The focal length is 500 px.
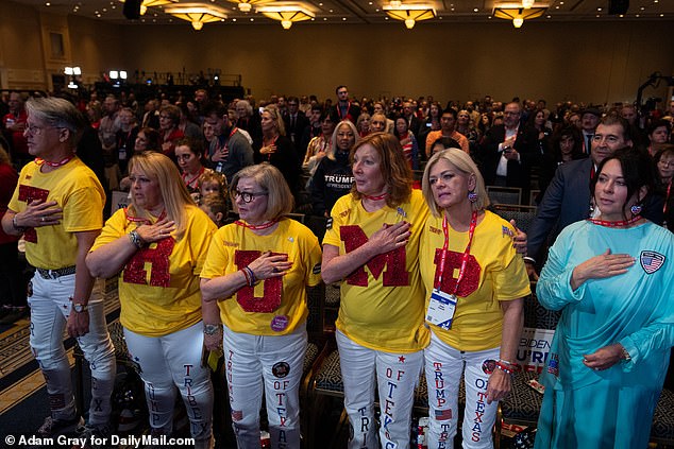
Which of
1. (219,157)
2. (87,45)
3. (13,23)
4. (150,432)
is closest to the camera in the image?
(150,432)

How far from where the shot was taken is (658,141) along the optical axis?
190 inches

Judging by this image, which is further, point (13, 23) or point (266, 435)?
point (13, 23)

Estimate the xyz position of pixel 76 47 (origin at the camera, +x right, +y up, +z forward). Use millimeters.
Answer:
(-10468, 7121, 20203)

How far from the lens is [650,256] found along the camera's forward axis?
1.70 m

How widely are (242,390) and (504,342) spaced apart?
1.06 meters

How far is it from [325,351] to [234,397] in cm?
77

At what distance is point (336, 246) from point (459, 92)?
20.7m

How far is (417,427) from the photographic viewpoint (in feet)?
7.68

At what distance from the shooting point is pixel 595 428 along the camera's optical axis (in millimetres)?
1858

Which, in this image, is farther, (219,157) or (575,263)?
(219,157)

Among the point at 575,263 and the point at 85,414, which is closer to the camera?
the point at 575,263

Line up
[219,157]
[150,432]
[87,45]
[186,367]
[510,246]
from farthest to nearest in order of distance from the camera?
[87,45] > [219,157] > [150,432] > [186,367] > [510,246]

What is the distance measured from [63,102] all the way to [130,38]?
934 inches

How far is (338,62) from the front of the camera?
21.9 metres

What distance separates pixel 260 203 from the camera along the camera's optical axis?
2.01 m

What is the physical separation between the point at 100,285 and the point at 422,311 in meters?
1.66

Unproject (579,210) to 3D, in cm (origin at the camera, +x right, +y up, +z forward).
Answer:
(135, 8, 280)

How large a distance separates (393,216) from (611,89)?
69.5 ft

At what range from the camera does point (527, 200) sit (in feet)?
18.1

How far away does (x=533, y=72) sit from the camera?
20.3 meters

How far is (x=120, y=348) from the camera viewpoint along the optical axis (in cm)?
275

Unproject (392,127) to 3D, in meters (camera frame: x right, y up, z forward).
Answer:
(0.67, 1.16, 6.02)
